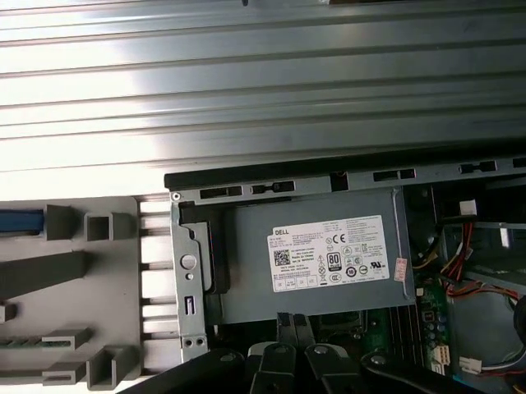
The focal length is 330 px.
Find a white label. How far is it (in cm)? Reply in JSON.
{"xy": [337, 252], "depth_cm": 21.5}
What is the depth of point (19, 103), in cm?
38.4
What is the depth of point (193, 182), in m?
0.207
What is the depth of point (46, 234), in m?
0.331
